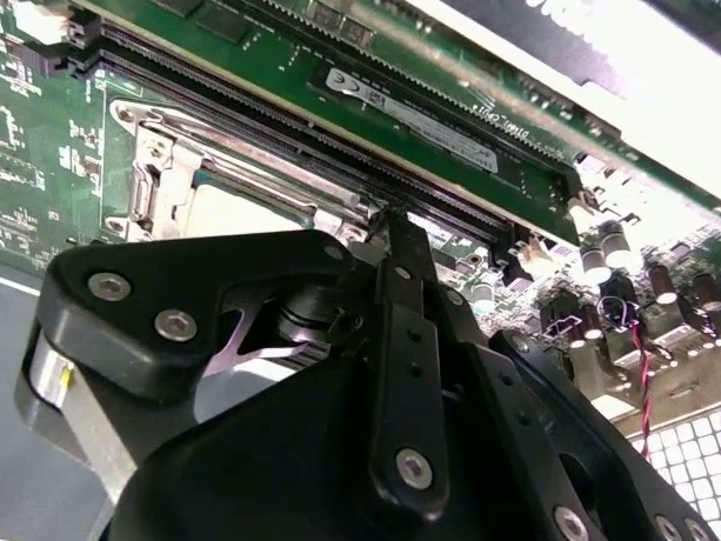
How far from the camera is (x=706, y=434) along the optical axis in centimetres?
15.5

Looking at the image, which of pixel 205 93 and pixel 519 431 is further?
pixel 205 93

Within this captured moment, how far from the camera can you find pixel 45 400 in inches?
3.17

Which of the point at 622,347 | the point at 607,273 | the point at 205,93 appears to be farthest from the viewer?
the point at 622,347

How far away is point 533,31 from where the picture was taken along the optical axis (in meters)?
0.047

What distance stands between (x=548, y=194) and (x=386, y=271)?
0.162 ft

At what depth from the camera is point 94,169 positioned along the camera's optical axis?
167 millimetres

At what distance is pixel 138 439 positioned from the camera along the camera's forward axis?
67mm

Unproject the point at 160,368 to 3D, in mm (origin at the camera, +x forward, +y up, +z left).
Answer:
(69, -15, 30)

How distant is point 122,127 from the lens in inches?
5.96

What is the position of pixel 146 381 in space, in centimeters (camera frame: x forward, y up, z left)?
(7.0, -1.7, 3.2)

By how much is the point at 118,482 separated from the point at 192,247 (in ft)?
0.142

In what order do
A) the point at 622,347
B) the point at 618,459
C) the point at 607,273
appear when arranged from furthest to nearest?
the point at 622,347 → the point at 607,273 → the point at 618,459

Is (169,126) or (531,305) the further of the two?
(531,305)

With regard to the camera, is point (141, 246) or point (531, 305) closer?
point (141, 246)

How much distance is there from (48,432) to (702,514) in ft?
0.602

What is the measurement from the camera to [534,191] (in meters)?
0.123

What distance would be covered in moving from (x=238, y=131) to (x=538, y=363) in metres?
0.108

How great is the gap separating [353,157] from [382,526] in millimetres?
110

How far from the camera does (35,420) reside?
0.083 meters

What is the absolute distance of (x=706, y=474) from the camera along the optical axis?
150 millimetres

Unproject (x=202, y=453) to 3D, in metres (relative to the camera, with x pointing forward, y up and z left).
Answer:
(0.061, -0.024, 0.021)

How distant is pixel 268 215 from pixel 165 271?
0.259 ft
